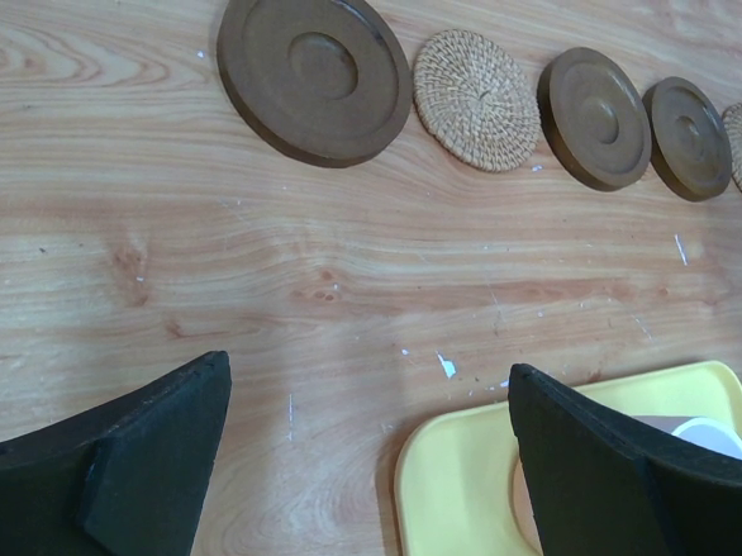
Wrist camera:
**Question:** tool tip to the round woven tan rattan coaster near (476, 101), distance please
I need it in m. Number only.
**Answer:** 0.235

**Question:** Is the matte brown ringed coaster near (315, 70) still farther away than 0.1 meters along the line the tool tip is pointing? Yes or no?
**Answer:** yes

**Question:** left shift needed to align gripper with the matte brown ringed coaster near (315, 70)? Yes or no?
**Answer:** yes

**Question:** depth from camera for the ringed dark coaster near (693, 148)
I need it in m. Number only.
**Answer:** 0.417

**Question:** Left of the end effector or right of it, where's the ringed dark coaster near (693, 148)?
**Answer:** right

